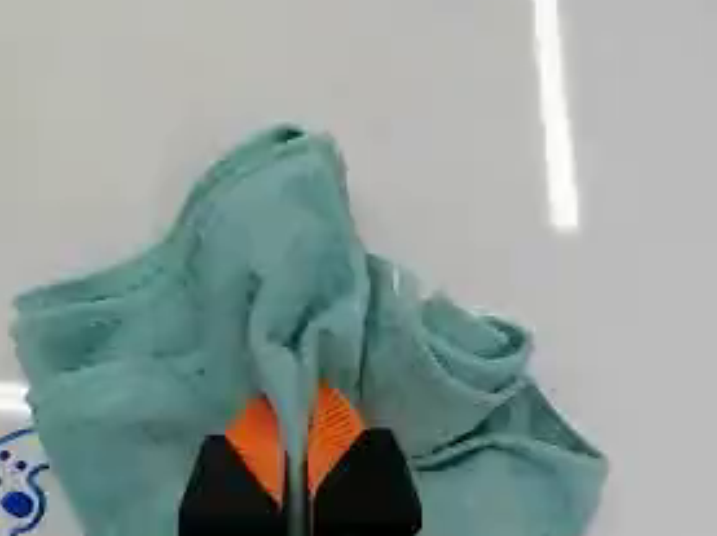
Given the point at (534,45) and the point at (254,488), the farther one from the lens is the point at (534,45).
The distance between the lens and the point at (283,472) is 13.2 cm.
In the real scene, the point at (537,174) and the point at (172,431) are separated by 19.5 cm, point to point.
